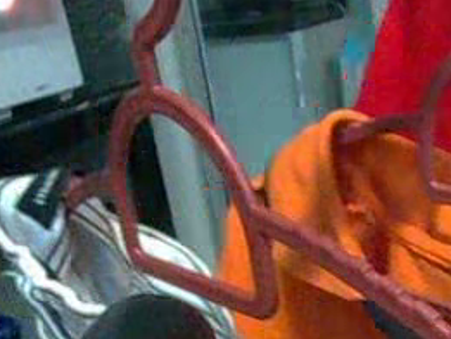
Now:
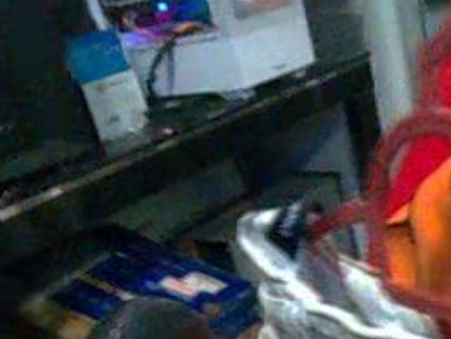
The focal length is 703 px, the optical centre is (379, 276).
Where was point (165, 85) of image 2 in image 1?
out of view
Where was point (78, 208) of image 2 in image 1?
out of view
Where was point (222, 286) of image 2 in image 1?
out of view
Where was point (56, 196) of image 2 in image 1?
out of view
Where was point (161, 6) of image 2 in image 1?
out of view
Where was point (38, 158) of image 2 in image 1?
out of view
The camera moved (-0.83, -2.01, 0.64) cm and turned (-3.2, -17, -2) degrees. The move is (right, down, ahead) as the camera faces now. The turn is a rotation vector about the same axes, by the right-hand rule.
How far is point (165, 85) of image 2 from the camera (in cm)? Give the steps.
In image 1: out of view, so can't triangulate
Depth by eye ~ 118.0 cm
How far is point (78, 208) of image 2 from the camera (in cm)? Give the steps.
In image 1: out of view, so can't triangulate
Depth by eye ~ 90.1 cm
